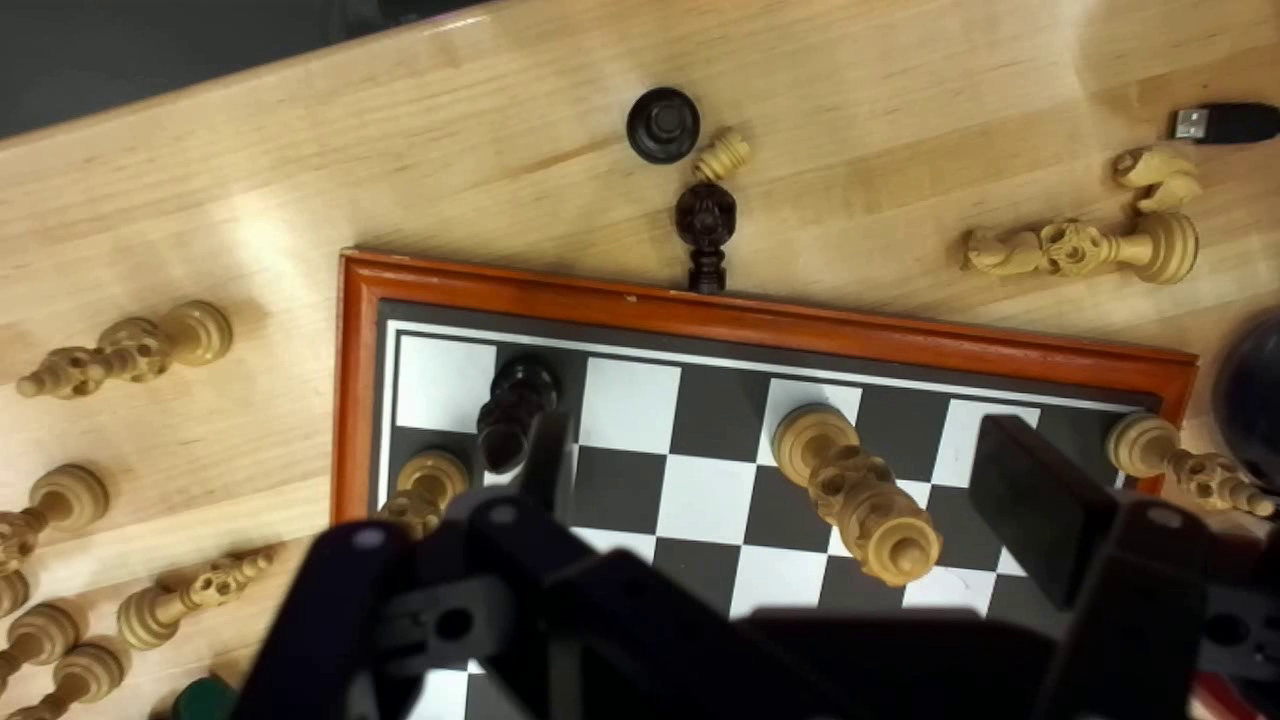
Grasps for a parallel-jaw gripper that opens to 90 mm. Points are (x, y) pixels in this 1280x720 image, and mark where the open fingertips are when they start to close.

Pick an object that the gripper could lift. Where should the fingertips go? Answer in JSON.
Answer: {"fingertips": [[187, 548], [225, 617]]}

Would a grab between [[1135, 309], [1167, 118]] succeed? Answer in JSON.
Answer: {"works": true}

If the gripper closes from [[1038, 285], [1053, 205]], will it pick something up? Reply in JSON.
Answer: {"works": true}

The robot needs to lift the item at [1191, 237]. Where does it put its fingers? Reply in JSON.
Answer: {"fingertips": [[1059, 297], [1079, 195]]}

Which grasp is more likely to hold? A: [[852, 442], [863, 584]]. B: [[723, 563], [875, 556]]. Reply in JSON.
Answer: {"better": "A", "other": "finger_hits_object"}

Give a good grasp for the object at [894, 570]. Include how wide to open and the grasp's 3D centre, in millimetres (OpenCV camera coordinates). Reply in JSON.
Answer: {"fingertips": [[811, 551], [928, 470]], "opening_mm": 48, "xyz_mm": [78, 51, 250]}

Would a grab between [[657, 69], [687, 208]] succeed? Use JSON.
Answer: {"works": false, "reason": "blocked"}

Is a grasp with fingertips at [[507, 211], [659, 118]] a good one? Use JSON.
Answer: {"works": false, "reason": "finger_hits_object"}

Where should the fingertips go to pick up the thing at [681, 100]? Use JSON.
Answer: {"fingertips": [[655, 183], [664, 73]]}

